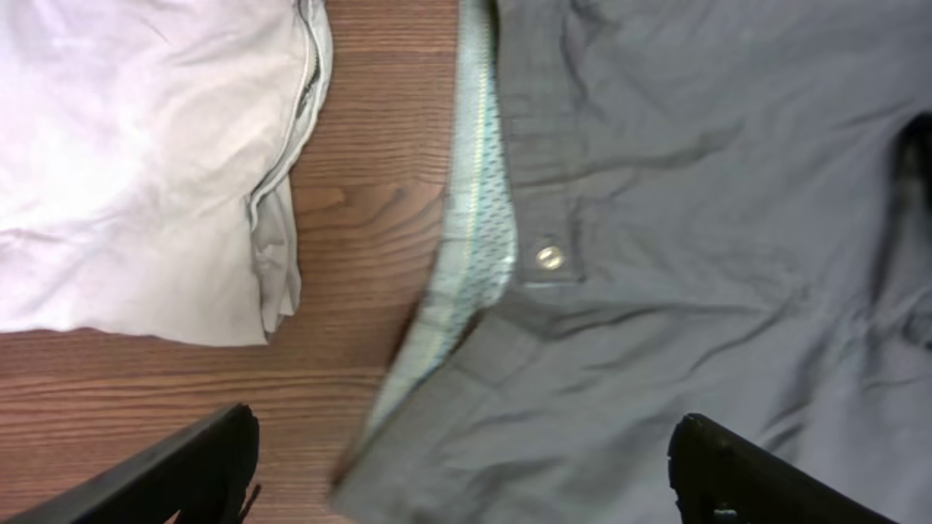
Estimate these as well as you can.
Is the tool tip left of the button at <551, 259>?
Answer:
Yes
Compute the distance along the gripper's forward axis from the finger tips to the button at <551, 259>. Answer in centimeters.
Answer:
22.8 cm
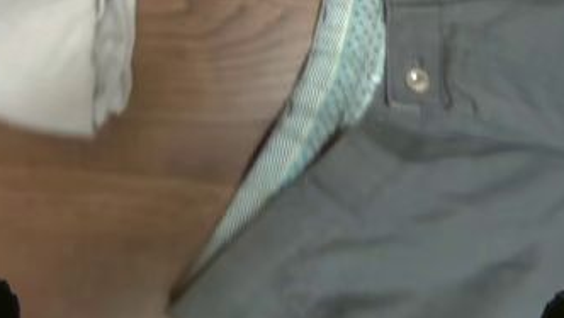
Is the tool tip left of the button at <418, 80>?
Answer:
Yes
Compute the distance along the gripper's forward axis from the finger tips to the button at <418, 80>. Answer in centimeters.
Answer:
28.3 cm
